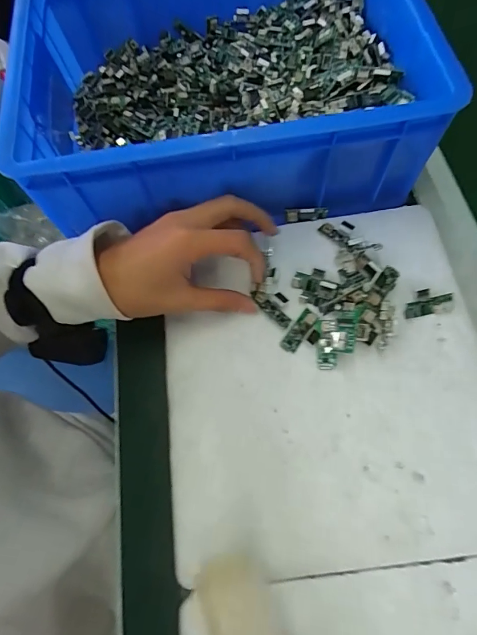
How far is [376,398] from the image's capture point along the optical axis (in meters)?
0.311

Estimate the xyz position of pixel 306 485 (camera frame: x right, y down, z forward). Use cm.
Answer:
(4.8, 11.8, 29.7)

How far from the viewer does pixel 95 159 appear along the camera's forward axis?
0.274 m

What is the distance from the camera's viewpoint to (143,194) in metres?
0.325

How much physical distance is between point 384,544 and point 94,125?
0.425 metres

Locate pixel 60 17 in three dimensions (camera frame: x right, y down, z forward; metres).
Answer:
(-0.182, -0.306, 0.390)

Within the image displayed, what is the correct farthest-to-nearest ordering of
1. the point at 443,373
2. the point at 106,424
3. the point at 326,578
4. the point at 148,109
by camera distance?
the point at 106,424 > the point at 148,109 > the point at 443,373 > the point at 326,578

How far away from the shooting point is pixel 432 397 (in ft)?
1.017

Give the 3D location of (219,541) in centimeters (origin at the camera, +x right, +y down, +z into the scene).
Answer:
(-1.3, 15.2, 28.8)

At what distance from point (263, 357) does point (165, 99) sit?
281 millimetres

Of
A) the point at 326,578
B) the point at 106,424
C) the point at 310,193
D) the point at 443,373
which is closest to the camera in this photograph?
the point at 326,578

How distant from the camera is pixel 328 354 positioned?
1.043ft

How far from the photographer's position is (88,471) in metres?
0.363

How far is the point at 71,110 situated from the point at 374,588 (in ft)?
1.602

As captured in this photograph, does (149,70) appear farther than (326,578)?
Yes

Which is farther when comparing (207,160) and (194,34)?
(194,34)

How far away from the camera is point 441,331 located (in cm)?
32.8

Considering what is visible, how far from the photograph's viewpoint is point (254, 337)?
1.095 feet

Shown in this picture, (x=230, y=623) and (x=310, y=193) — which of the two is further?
(x=310, y=193)

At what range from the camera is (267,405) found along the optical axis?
1.037ft

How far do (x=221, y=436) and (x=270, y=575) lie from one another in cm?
9.3

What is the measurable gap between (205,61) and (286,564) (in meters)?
0.470

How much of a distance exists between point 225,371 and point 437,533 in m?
0.179
